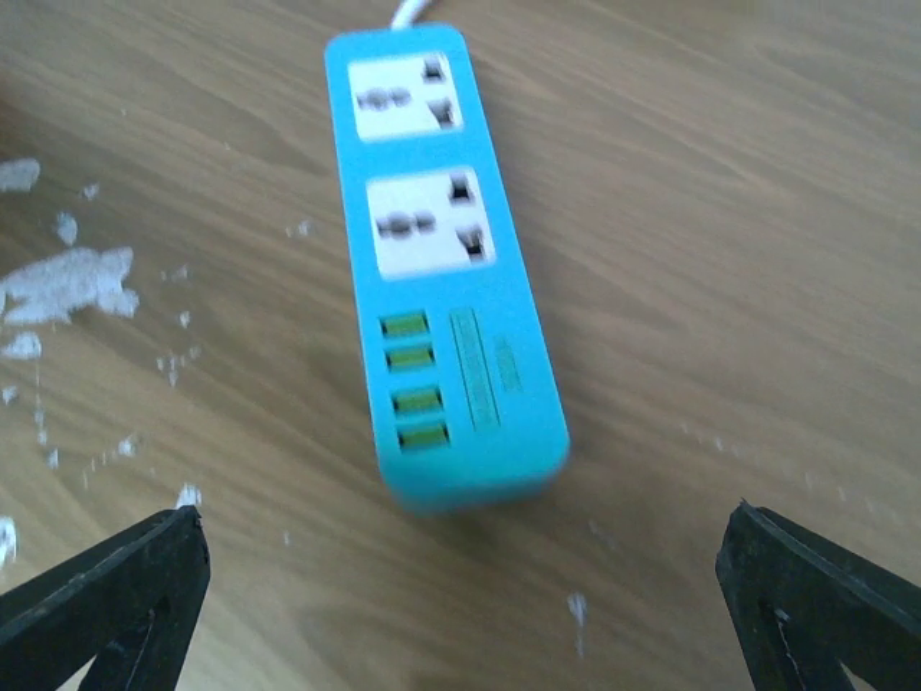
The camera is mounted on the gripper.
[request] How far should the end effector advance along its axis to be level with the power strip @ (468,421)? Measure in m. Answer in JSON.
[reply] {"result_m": 0.049}
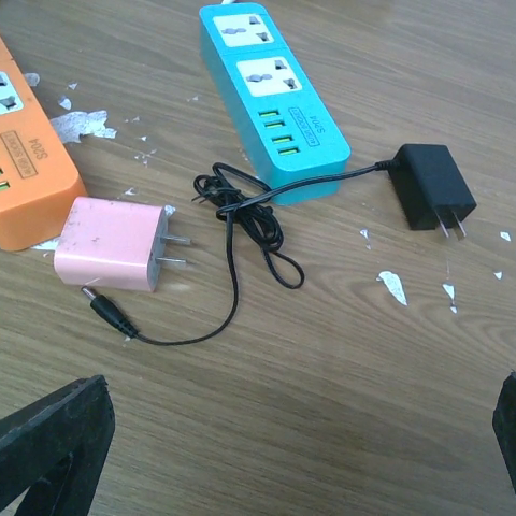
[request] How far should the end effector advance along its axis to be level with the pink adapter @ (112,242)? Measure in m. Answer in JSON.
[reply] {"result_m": 0.108}
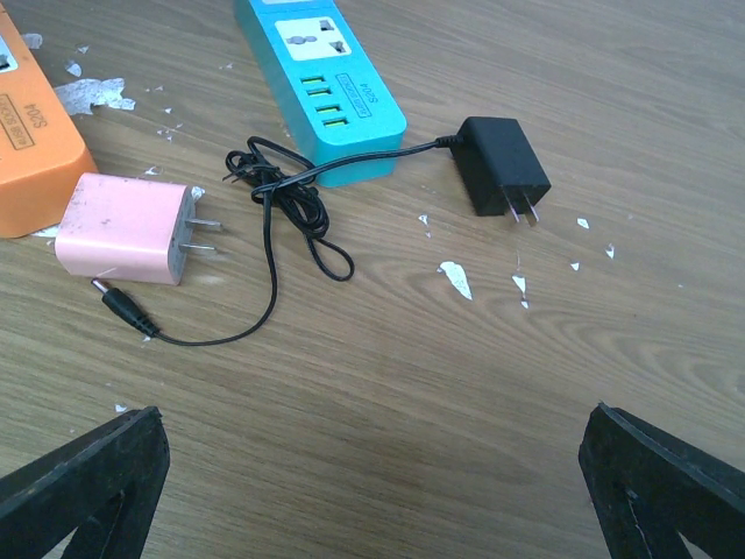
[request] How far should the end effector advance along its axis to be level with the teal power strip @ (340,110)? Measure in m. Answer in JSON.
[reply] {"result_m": 0.171}
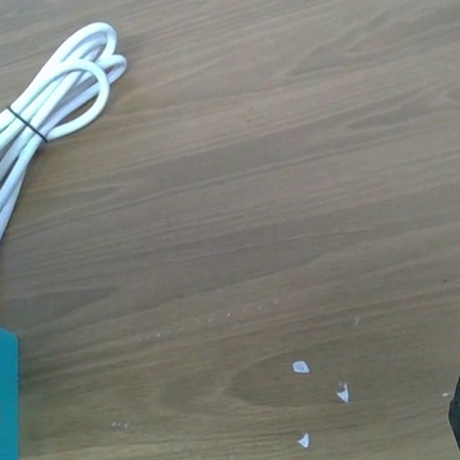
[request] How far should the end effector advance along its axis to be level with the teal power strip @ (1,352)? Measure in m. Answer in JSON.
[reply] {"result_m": 0.136}
